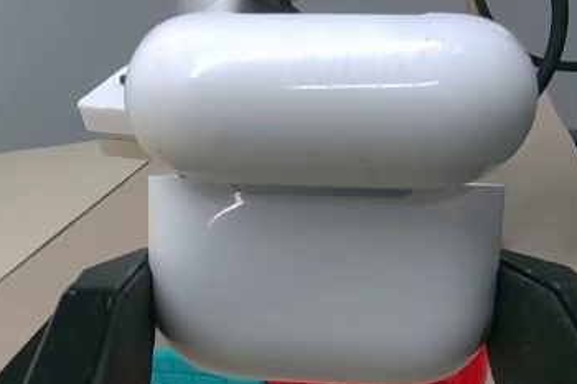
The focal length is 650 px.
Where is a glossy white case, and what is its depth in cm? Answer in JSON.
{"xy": [340, 289], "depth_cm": 8.9}
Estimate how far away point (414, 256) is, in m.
0.09
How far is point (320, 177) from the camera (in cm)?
8.1
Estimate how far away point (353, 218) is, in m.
0.09
